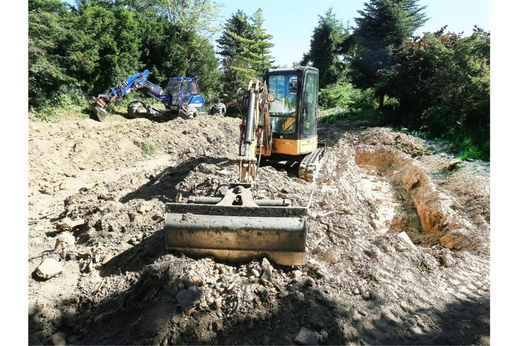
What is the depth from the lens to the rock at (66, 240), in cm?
493.4
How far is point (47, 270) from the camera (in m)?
4.016
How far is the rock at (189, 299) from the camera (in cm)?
319.3
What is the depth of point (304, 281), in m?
3.494
